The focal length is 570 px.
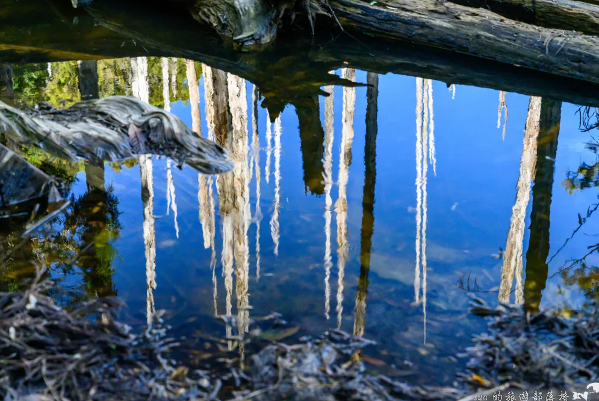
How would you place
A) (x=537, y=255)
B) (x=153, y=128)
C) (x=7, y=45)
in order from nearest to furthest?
1. (x=537, y=255)
2. (x=153, y=128)
3. (x=7, y=45)

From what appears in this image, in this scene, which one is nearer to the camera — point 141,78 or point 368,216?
point 368,216

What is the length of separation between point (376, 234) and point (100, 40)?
5.89 metres

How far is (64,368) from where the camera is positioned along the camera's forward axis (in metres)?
2.63

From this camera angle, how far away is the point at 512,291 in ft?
11.6

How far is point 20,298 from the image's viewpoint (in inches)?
122

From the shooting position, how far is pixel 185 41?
812cm

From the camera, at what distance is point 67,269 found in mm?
3611

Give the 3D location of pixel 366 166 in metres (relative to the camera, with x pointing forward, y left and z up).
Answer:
(5.17, -0.61, 0.31)

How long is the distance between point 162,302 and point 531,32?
566 centimetres

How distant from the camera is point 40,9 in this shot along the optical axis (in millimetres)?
9336

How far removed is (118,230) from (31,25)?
615cm

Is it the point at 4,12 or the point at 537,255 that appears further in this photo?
the point at 4,12

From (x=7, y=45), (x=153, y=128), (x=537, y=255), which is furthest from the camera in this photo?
(x=7, y=45)

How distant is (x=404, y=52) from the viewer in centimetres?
777

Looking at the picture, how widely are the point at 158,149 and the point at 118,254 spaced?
150 centimetres

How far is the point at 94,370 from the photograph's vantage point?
8.80 ft

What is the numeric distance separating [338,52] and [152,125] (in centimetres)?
363

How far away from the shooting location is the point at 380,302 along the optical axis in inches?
135

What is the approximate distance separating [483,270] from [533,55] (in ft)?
13.6

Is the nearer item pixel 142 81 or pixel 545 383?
pixel 545 383

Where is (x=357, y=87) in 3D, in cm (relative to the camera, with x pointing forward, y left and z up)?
(693, -70, 138)

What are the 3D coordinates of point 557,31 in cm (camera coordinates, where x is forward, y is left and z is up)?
(683, -310, 203)
